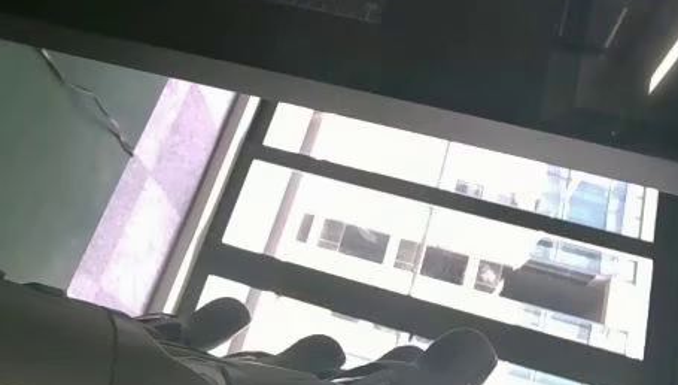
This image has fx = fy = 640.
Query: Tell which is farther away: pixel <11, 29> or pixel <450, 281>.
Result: I think pixel <450, 281>.
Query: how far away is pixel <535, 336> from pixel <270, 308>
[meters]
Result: The distance is about 1.08 meters.
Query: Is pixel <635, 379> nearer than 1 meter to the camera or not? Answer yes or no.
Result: No.
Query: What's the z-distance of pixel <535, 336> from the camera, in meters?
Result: That's 2.58 meters.
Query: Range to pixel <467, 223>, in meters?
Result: 2.80 meters or so.
